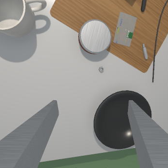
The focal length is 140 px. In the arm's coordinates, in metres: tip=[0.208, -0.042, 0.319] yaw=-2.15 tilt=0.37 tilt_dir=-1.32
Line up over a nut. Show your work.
Nut: at (102, 70)
Going straight down, the gripper lands at: (75, 75)
Gap right in the picture ~ 0.077 m
Gap up in the picture ~ 0.012 m
Picture right, in the arm's axes = (cos(yaw), sin(yaw)) = (cos(-2.15), sin(-2.15)) = (-0.547, -0.837)
Picture up, in the arm's axes = (-sin(yaw), cos(yaw)) = (0.837, -0.547)
Move = gap right * picture right + gap up * picture up = 0.077 * (-0.547, -0.837) + 0.012 * (0.837, -0.547) = (-0.032, -0.071) m
New position = tip + move = (0.208, -0.042) + (-0.032, -0.071) = (0.176, -0.113) m
Length of the move = sqrt((-0.032)**2 + (-0.071)**2) = 0.078 m
Lined up to begin with (within 0.02 m)? 0.078 >= 0.02, so no
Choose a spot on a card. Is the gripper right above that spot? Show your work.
Card: at (124, 29)
Going straight down, the gripper lands at: (75, 75)
Gap right in the picture ~ 0.147 m
Gap up in the picture ~ 0.128 m
Picture right, in the arm's axes = (cos(yaw), sin(yaw)) = (cos(-2.15), sin(-2.15)) = (-0.547, -0.837)
Picture up, in the arm's axes = (-sin(yaw), cos(yaw)) = (0.837, -0.547)
Move = gap right * picture right + gap up * picture up = 0.147 * (-0.547, -0.837) + 0.128 * (0.837, -0.547) = (0.027, -0.193) m
New position = tip + move = (0.208, -0.042) + (0.027, -0.193) = (0.235, -0.235) m
Length of the move = sqrt(0.027**2 + (-0.193)**2) = 0.195 m
Lined up (within 0.02 m)? 0.195 >= 0.02, so no
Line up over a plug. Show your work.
Plug: at (145, 51)
Going straight down, the gripper lands at: (75, 75)
Gap right in the picture ~ 0.211 m
Gap up in the picture ~ 0.065 m
Picture right, in the arm's axes = (cos(yaw), sin(yaw)) = (cos(-2.15), sin(-2.15)) = (-0.547, -0.837)
Picture up, in the arm's axes = (-sin(yaw), cos(yaw)) = (0.837, -0.547)
Move = gap right * picture right + gap up * picture up = 0.211 * (-0.547, -0.837) + 0.065 * (0.837, -0.547) = (-0.061, -0.212) m
New position = tip + move = (0.208, -0.042) + (-0.061, -0.212) = (0.147, -0.254) m
Length of the move = sqrt((-0.061)**2 + (-0.212)**2) = 0.221 m
Lined up to begin with (within 0.02 m)? 0.221 >= 0.02, so no
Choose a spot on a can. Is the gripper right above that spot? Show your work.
Can: at (94, 36)
Going straight down, the gripper lands at: (75, 75)
Gap right in the picture ~ 0.051 m
Gap up in the picture ~ 0.101 m
Picture right, in the arm's axes = (cos(yaw), sin(yaw)) = (cos(-2.15), sin(-2.15)) = (-0.547, -0.837)
Picture up, in the arm's axes = (-sin(yaw), cos(yaw)) = (0.837, -0.547)
Move = gap right * picture right + gap up * picture up = 0.051 * (-0.547, -0.837) + 0.101 * (0.837, -0.547) = (0.057, -0.098) m
New position = tip + move = (0.208, -0.042) + (0.057, -0.098) = (0.265, -0.140) m
Length of the move = sqrt(0.057**2 + (-0.098)**2) = 0.113 m
Lined up (within 0.02 m)? 0.113 >= 0.02, so no
